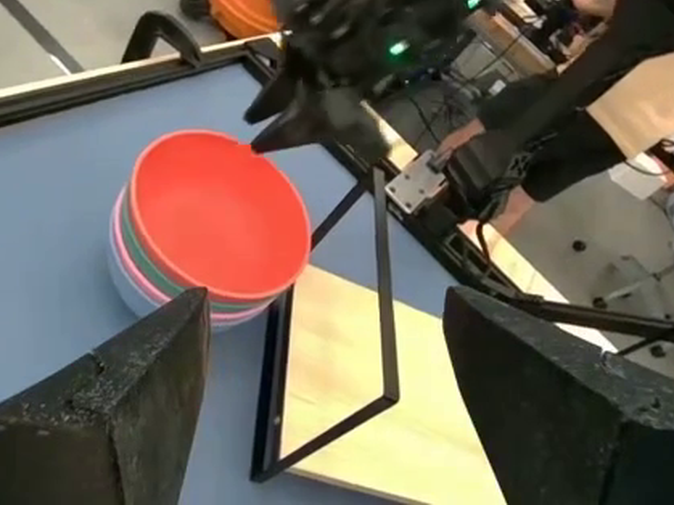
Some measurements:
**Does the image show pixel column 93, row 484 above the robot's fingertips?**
No.

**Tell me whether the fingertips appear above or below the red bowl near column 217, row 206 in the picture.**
In the picture, the fingertips are below the red bowl near column 217, row 206.

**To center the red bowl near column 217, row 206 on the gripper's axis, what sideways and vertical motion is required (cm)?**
Move the gripper 6.5cm left and 8.4cm down.

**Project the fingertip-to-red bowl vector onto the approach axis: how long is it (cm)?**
Around 32.3cm to go.

